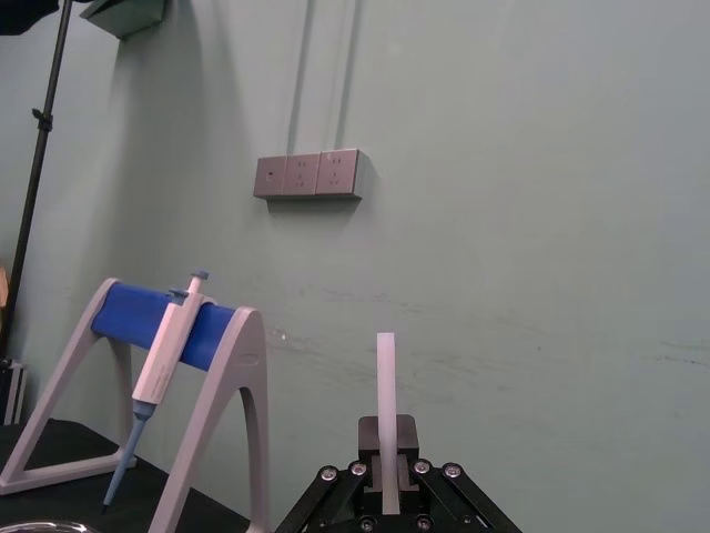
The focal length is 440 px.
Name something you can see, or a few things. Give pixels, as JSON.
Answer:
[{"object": "rod", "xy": [385, 389]}]

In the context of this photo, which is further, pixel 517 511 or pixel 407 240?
pixel 407 240

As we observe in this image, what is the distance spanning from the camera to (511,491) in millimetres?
635

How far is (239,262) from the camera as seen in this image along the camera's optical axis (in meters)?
1.00

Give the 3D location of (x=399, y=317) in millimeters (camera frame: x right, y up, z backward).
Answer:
(71, -76, -767)

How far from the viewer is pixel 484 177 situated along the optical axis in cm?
71.5

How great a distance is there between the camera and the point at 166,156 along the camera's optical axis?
121.4cm

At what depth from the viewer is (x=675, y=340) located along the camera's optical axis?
0.55 m

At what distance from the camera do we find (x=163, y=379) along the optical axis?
1.458 ft

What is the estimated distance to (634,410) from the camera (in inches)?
22.28

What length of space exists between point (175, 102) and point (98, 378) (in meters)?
0.85

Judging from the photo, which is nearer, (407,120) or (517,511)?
(517,511)

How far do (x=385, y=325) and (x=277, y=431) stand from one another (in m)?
0.33

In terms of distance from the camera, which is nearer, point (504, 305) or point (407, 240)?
point (504, 305)

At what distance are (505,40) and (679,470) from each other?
0.68 metres

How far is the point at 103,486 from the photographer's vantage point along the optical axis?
1.879 feet

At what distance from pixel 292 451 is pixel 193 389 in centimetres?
32.4

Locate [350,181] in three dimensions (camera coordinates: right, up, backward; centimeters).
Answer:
(-1.7, 17.1, -81.4)
